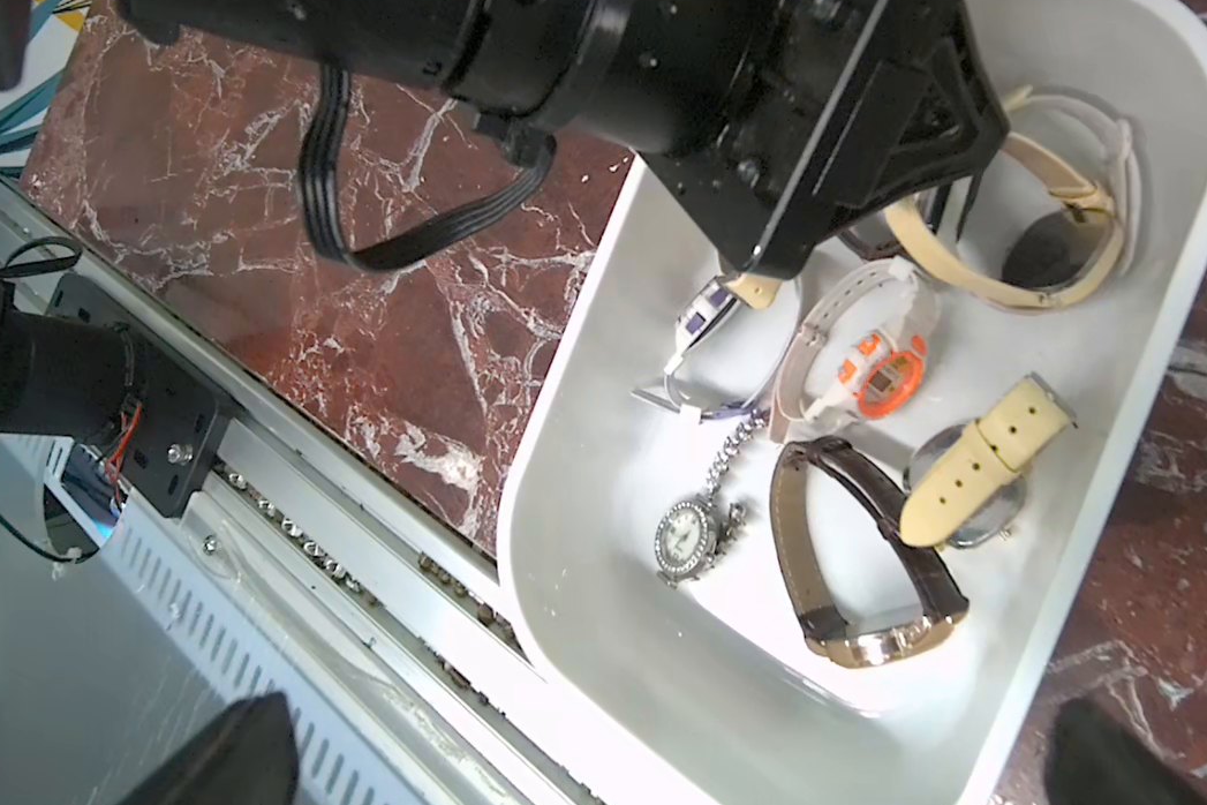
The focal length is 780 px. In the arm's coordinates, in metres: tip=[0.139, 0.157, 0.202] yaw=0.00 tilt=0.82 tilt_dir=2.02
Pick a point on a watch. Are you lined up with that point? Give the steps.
Watch: at (1051, 249)
Spot straight below the gripper: (898, 597)
Error right in the picture ≈ 0.058 m
Error up in the picture ≈ 0.103 m
Picture right, in the arm's axes = (cos(yaw), sin(yaw)) = (cos(0.00), sin(0.00)) = (1.000, 0.000)
Picture up, in the arm's axes = (-sin(yaw), cos(yaw)) = (0.000, 1.000)
Move = error right × picture right + error up × picture up = 0.058 × (1.000, 0.000) + 0.103 × (0.000, 1.000) = (0.058, 0.103) m
New position = tip + move = (0.139, 0.157) + (0.058, 0.103) = (0.197, 0.260) m
Length of the move = √(0.058² + 0.103²) = 0.118 m
Lined up (within 0.02 m)? 0.118 ≥ 0.02, so no
